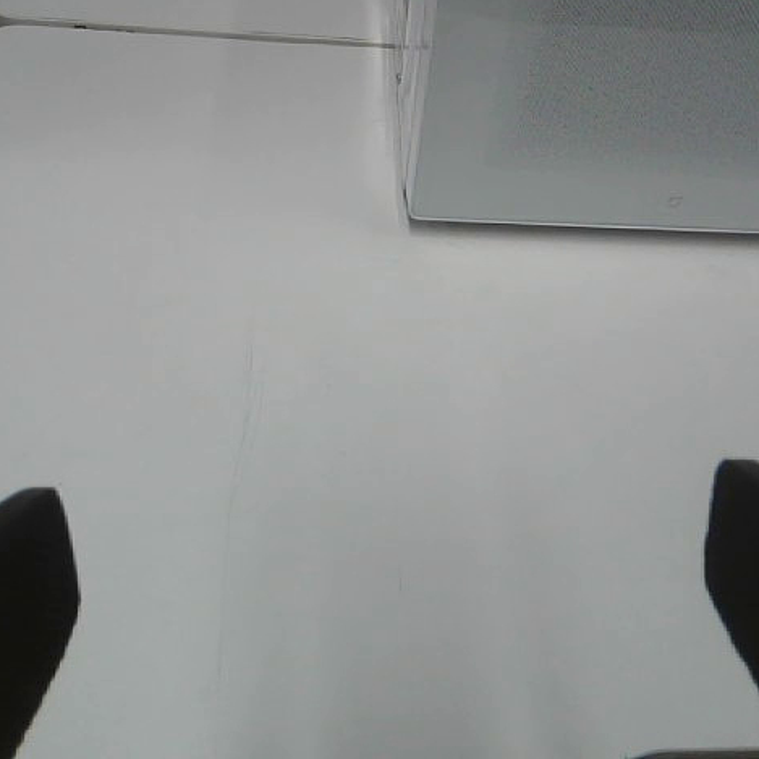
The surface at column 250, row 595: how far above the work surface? 0.0 centimetres
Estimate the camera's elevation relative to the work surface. 36.4 centimetres
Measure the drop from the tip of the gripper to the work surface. 25.3 centimetres
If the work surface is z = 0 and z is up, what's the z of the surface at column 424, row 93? 10.9 centimetres
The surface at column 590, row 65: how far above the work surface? 13.5 centimetres
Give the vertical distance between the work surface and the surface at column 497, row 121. 9.4 centimetres
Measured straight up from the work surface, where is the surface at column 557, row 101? 11.1 centimetres
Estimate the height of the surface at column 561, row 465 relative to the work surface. 0.0 centimetres
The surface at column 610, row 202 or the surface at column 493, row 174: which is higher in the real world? the surface at column 493, row 174
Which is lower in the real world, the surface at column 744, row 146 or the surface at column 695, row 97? the surface at column 744, row 146
